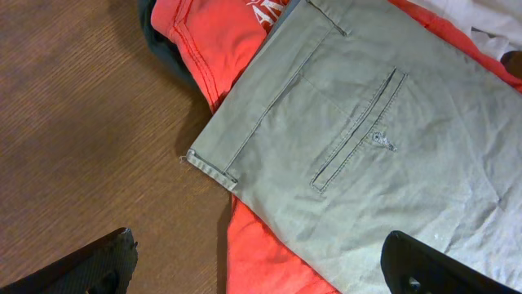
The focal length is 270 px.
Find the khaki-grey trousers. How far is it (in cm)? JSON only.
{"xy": [360, 140], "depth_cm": 23.8}
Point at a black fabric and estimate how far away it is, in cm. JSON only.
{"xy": [161, 47], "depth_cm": 21.3}
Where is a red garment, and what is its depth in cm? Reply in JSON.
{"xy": [218, 44], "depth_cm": 21.3}
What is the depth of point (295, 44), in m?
0.231
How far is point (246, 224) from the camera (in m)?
0.243
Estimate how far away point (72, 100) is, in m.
0.245
